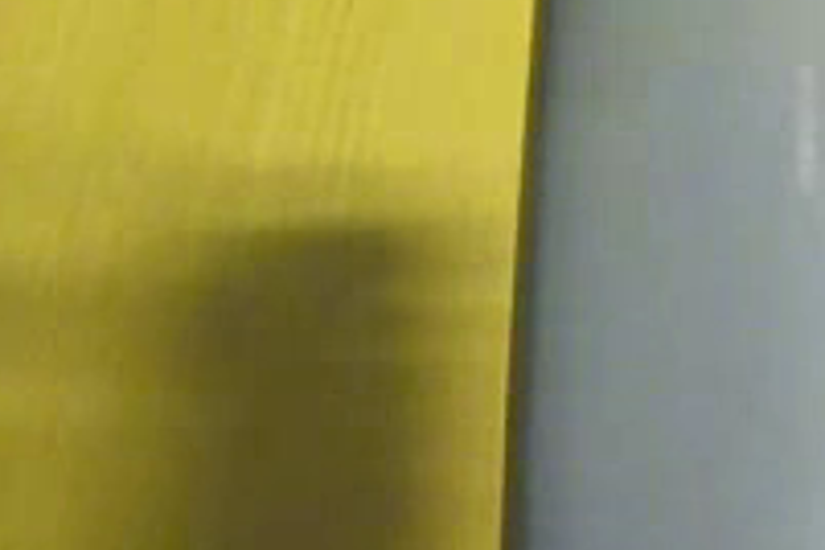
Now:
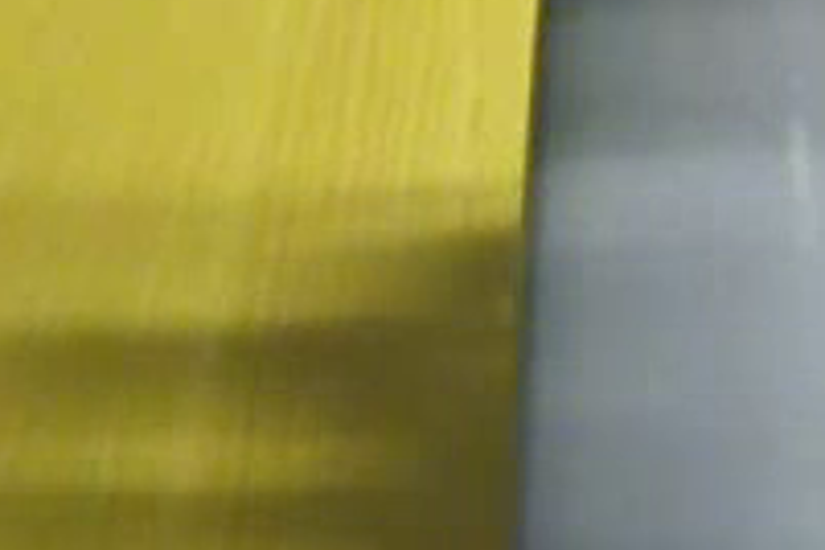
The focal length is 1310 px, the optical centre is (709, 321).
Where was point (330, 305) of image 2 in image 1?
out of view
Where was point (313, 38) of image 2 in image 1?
out of view
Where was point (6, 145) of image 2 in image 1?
out of view
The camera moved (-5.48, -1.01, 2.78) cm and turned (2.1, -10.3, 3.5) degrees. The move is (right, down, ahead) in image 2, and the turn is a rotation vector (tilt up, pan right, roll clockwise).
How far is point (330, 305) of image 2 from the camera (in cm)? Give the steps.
Same point in image 1: out of view, so can't triangulate
Depth ≈ 26.1 cm
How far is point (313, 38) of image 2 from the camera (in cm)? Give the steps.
Same point in image 1: out of view, so can't triangulate
Depth ≈ 30.7 cm
